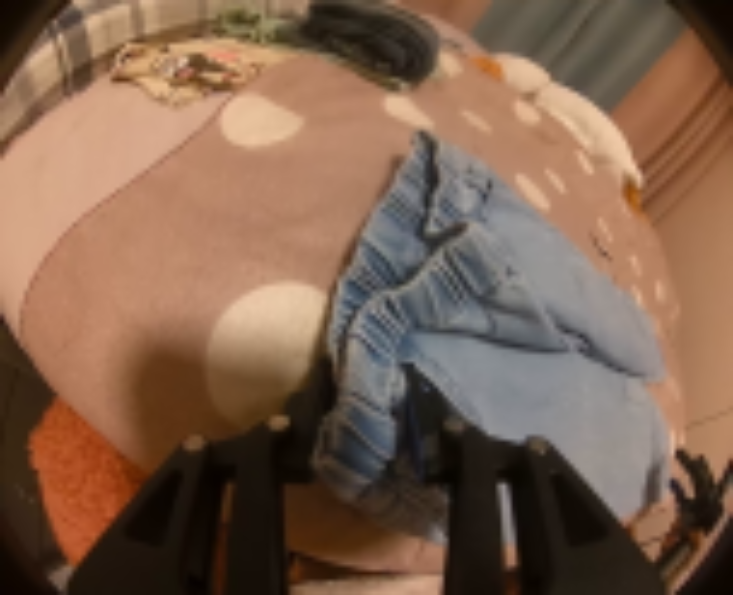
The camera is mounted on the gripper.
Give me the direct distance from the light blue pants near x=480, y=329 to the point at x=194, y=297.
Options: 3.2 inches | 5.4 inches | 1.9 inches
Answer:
5.4 inches
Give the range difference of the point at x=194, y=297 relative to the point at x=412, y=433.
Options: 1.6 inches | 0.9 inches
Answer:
0.9 inches
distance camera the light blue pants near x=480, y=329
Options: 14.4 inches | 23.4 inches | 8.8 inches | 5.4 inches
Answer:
5.4 inches
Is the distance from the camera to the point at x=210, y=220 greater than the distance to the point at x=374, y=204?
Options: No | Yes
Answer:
No
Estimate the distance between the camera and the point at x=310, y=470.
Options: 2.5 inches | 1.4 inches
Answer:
2.5 inches
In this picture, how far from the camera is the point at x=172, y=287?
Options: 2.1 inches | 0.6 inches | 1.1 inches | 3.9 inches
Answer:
3.9 inches
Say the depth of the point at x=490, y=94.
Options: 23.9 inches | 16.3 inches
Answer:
16.3 inches
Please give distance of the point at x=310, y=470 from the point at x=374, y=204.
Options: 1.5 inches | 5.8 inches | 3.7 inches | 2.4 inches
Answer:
5.8 inches
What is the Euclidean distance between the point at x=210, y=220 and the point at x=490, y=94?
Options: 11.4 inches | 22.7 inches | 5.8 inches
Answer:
22.7 inches
